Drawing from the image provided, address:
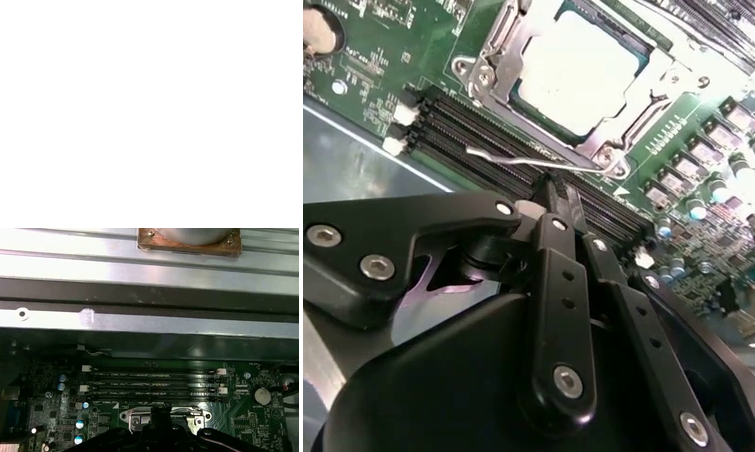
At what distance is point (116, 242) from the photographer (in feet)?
0.871

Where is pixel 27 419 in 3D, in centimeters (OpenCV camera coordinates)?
(-12.8, 8.1, 19.4)

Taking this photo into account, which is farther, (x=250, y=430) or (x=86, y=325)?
(x=250, y=430)

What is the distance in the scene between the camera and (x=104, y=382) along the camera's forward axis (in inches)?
8.15

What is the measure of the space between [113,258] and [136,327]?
0.731 feet

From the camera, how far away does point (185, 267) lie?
0.266 m

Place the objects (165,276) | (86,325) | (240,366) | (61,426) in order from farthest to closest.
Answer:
(165,276) → (240,366) → (61,426) → (86,325)

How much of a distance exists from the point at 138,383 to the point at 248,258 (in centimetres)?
24.8

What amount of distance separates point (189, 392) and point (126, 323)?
0.547 feet

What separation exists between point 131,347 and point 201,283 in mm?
154

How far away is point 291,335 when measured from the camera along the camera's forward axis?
7.5 cm

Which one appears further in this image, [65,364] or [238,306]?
[65,364]

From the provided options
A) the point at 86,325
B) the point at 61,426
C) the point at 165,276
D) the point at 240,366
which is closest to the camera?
the point at 86,325

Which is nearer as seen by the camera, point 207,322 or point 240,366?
point 207,322

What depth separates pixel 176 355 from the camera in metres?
0.196

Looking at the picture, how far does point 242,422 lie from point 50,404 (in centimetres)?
21.7

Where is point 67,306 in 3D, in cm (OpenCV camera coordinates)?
(-3.0, -1.4, 6.9)

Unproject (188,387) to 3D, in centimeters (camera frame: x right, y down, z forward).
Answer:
(4.6, 5.2, 21.4)

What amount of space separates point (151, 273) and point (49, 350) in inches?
6.46

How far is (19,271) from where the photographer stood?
23.9cm

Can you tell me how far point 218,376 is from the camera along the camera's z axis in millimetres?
209

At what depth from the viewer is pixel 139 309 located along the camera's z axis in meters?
0.071

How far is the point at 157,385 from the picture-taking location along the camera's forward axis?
0.696 ft
